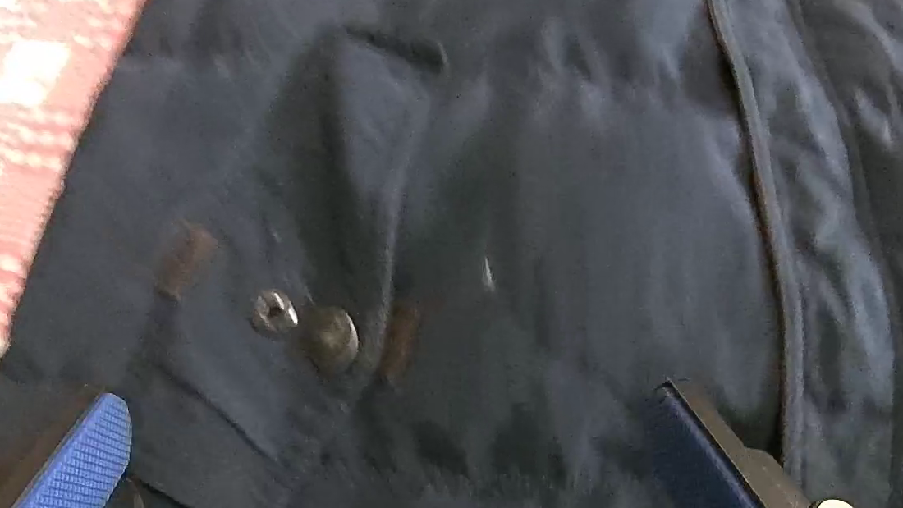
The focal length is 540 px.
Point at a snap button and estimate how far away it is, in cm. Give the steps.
Position in the image: (330, 338)
Opposite edges: (314, 307), (345, 370)
Span in the image = sqrt((345 - 314)^2 + (370 - 307)^2) = 70 px
True span: about 2.1 cm
Depth = focal length * true span / span in the image = 540 * 2.1 / 70 = 16.2 cm
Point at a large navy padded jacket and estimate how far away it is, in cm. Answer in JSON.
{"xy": [513, 59], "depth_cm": 19.3}
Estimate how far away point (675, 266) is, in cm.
15.2
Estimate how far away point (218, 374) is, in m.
0.15
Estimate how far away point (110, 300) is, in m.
0.16
